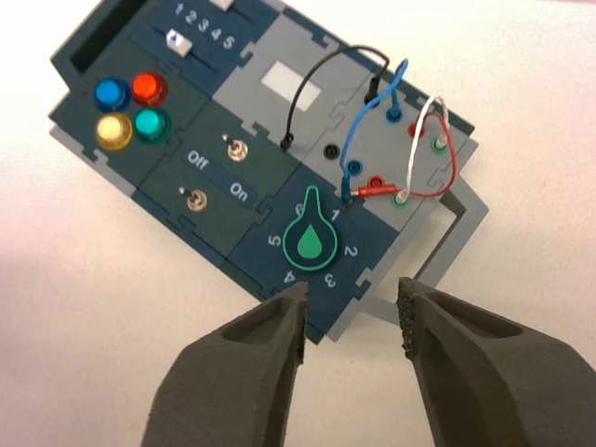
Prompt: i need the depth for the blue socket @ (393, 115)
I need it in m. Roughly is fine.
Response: The blue socket @ (393, 115) sits about 0.32 m away.

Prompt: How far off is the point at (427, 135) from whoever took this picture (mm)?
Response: I'd estimate 317 mm.

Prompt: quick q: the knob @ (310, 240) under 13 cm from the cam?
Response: no

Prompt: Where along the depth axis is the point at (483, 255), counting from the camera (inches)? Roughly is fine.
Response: 15 in or so.

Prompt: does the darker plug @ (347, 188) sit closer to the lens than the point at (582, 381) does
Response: no

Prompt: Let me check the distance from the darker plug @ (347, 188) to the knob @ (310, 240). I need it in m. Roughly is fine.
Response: Just about 0.05 m.

